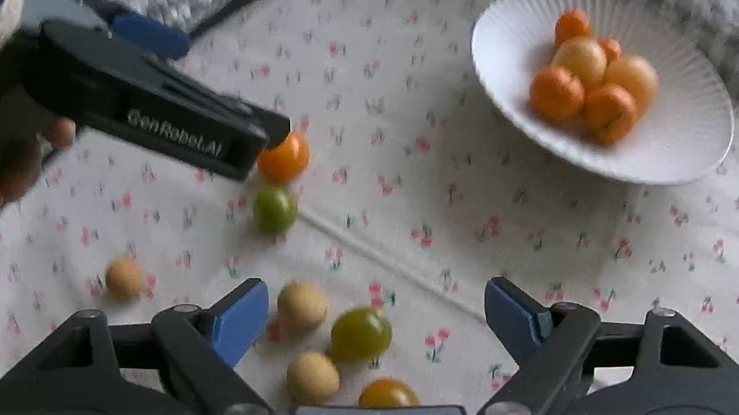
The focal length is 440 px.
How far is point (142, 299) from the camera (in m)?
0.242
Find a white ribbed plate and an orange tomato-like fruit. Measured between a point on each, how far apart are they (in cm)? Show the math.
White ribbed plate: pixel (682, 139), depth ≈ 26.3 cm
Orange tomato-like fruit: pixel (282, 163), depth ≈ 27.5 cm
Offset across the image ≈ 28.1 cm
Depth offset = 27.5 − 26.3 = 1.2 cm
Straight-line distance = √(offset across the image² + depth offset²) = √(28.1² + 1.2²) = 28.1 cm
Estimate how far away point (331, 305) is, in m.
0.240
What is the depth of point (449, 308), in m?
0.235
